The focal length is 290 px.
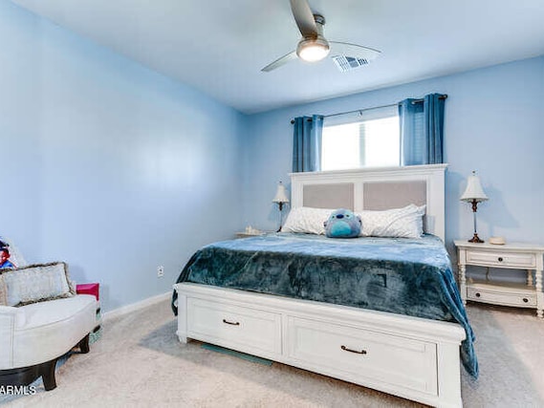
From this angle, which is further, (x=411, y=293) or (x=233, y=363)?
(x=233, y=363)

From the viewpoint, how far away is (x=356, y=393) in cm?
160

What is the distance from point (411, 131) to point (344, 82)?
3.28ft

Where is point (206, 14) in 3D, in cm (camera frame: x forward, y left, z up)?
(229, 51, 150)

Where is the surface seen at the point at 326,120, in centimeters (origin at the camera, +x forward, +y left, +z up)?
(412, -78, 118)

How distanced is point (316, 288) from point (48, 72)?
2.70 meters

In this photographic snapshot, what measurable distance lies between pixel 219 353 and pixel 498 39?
3587 mm

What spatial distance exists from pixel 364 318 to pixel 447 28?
250cm

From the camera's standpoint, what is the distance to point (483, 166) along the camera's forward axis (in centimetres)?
320

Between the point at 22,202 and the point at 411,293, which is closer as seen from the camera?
the point at 411,293

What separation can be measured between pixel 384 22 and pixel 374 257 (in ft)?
6.50

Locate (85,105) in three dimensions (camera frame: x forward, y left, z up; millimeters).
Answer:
(2601, 1677, 886)

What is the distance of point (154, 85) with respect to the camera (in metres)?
3.22

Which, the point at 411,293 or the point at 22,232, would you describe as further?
the point at 22,232

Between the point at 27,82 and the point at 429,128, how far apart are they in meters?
3.89

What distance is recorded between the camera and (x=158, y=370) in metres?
1.84

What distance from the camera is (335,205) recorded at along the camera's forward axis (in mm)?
3708

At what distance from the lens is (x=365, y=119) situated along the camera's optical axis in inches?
152

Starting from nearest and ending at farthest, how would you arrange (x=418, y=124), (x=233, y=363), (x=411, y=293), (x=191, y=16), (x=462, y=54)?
(x=411, y=293) → (x=233, y=363) → (x=191, y=16) → (x=462, y=54) → (x=418, y=124)

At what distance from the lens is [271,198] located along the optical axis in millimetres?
4535

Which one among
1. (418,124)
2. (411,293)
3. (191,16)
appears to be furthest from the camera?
(418,124)

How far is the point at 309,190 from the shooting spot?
394 cm

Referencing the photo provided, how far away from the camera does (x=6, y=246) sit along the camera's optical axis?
6.35 ft
